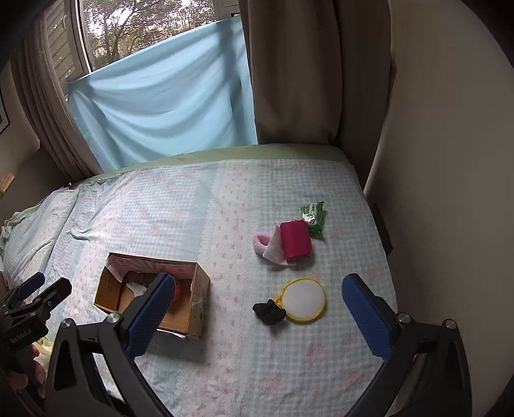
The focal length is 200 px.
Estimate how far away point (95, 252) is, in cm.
60.0
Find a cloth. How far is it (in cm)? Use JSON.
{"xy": [177, 96], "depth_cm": 84.9}
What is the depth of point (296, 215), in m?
0.601
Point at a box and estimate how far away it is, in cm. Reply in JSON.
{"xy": [191, 323], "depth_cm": 36.7}
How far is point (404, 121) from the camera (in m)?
0.489
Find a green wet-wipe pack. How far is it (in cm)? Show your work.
Location: (313, 212)
Endpoints: (302, 216), (322, 216)
Apparent span = 322 - 302 = 20 px
Physical span ≈ 5.8 cm
Distance = focal length × physical span / apparent span = 200 × 5.8 / 20 = 58.0 cm
